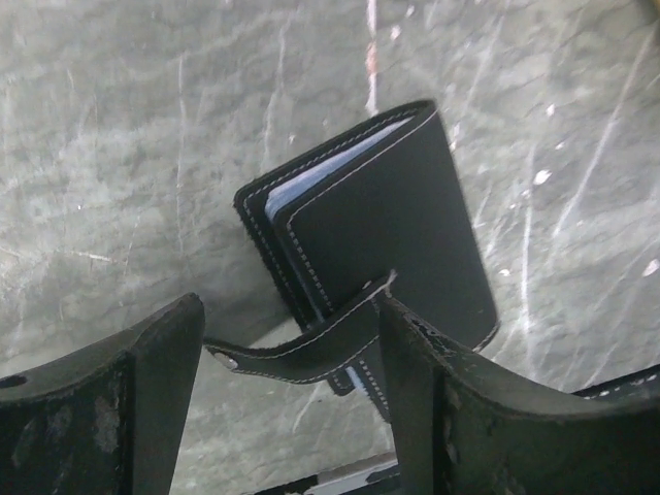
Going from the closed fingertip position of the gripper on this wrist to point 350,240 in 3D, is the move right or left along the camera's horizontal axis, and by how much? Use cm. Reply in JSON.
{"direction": "right", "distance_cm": 2.0}

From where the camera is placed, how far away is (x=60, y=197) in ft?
0.45

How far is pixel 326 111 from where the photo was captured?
0.521 feet

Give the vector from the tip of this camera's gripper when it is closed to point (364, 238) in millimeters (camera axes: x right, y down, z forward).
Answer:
(25, -21, 4)

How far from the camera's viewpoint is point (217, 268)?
0.16 meters

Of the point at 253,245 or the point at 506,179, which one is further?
the point at 506,179

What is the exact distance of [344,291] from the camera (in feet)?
0.50

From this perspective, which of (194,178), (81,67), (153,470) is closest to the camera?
(153,470)

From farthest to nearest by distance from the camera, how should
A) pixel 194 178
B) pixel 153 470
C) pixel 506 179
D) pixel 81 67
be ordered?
pixel 506 179 → pixel 194 178 → pixel 81 67 → pixel 153 470

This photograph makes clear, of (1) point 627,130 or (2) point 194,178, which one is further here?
(1) point 627,130

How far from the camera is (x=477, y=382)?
0.262 feet

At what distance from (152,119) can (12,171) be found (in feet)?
0.14

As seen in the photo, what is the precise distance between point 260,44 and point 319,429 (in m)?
0.17

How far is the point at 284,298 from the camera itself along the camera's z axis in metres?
0.17

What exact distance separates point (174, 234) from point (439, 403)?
108mm

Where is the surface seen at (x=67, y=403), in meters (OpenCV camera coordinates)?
(-0.039, 0.023, 0.063)

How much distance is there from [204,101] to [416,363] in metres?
0.10

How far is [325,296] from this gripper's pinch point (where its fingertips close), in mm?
12

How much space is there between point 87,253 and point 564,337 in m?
0.24

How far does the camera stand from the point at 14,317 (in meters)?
0.14

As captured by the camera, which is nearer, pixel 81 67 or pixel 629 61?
pixel 81 67

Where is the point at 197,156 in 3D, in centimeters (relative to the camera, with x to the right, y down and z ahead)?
(-4.5, -3.1, 14.8)

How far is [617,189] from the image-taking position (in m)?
0.23

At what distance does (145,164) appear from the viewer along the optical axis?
0.14m

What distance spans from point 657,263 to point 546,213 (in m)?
0.10

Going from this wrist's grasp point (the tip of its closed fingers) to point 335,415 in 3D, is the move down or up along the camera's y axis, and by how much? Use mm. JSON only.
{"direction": "down", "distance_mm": 60}

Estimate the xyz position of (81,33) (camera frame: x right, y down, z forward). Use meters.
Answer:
(-0.072, -0.062, 0.125)
